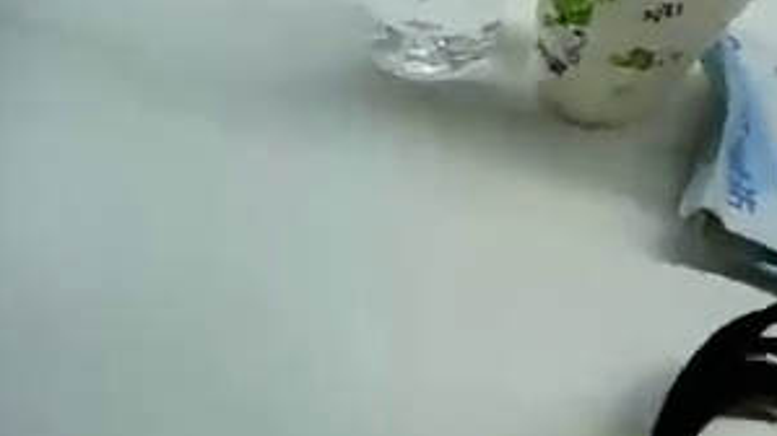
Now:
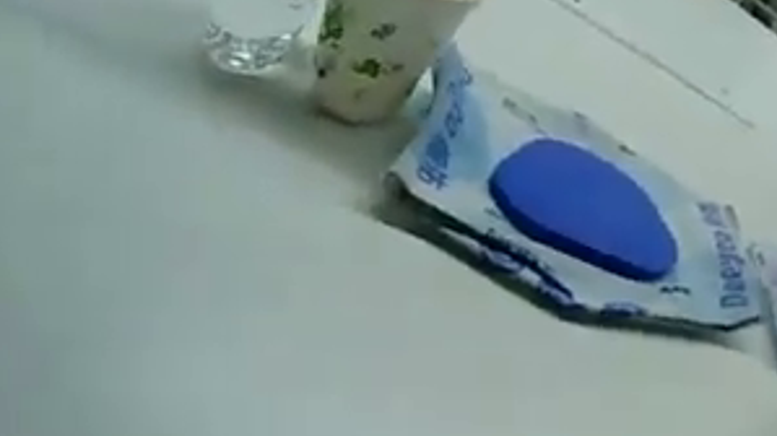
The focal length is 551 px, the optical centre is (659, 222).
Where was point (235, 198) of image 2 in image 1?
[479, 277]
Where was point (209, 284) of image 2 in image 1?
[480, 419]
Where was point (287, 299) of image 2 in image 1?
[593, 412]
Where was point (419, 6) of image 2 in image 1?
out of view
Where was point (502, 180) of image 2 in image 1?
out of view
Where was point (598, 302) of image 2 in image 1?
out of view
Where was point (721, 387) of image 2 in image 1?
out of view
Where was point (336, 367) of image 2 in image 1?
out of view
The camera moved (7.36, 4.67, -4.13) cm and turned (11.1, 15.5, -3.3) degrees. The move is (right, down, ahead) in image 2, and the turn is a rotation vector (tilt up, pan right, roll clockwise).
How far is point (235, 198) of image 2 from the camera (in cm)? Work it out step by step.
Same point in image 1: (479, 277)
Lens distortion: too large to triangulate
Depth by eye ~ 16.4 cm
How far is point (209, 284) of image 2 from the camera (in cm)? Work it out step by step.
Same point in image 1: (480, 419)
Lens distortion: too large to triangulate
Depth by eye ~ 13.9 cm
